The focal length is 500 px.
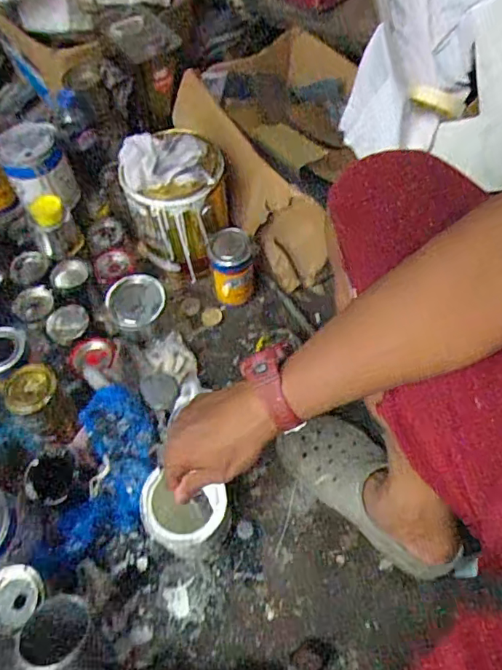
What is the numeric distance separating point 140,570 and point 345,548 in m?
0.288

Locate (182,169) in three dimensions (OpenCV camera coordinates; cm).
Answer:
(-10.4, -25.3, 76.5)

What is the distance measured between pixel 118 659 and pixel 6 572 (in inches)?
7.24

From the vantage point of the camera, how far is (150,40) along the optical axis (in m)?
0.891

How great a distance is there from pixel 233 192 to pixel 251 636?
2.059ft

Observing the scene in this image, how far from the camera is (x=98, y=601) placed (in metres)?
0.674

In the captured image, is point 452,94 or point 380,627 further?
point 452,94

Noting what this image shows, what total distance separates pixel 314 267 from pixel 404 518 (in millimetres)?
449

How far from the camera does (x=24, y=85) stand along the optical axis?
1193 millimetres

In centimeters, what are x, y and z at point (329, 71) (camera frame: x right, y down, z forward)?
(17.0, -57.4, 108.9)

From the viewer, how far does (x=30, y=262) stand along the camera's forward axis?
34.76 inches

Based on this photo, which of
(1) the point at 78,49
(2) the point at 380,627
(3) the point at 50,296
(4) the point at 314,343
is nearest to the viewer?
(4) the point at 314,343

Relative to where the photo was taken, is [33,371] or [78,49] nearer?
[33,371]

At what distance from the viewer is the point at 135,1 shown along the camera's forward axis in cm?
94.4

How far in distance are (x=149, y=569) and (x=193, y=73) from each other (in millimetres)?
819

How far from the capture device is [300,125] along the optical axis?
1.171m

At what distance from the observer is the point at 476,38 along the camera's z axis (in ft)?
2.500

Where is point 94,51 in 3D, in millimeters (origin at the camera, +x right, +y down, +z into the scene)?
(-305, -551, 972)

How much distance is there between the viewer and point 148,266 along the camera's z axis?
0.928m

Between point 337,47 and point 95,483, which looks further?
point 337,47

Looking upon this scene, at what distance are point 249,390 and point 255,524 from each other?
361mm

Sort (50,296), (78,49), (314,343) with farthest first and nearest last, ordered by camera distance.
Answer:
(78,49), (50,296), (314,343)

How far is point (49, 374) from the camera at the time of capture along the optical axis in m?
0.705
